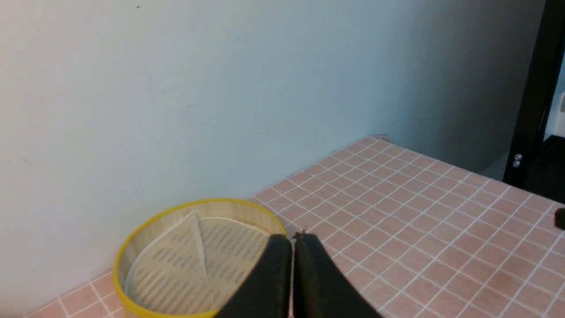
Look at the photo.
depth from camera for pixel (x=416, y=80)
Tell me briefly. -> 1.069m.
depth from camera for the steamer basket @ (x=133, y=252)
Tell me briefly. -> 0.619m.
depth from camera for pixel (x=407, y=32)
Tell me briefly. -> 0.966m.
